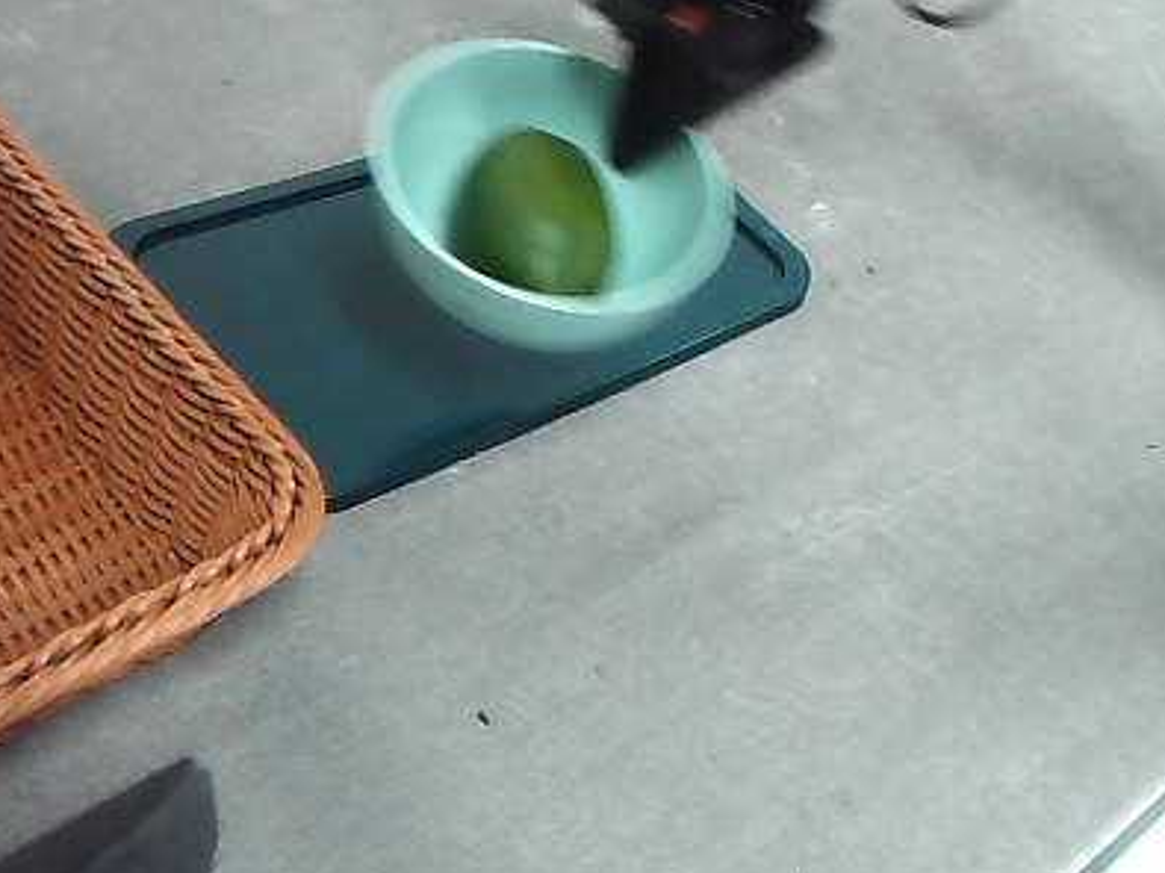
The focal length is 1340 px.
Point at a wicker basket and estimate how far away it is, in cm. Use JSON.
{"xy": [107, 494], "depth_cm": 45.0}
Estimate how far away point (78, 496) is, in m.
0.445
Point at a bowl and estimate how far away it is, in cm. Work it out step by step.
Position in the image: (452, 98)
Edge pixels: (387, 78), (674, 305)
Apparent size = √((674 − 387)² + (305 − 78)²) = 366 px
True size ≈ 13.6 cm
Depth = focal length × true size / apparent size = 1340 × 13.6 / 366 = 49.8 cm
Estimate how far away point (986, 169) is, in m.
0.701
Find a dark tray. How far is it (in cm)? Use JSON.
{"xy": [284, 272], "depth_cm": 54.1}
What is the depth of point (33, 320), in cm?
46.6
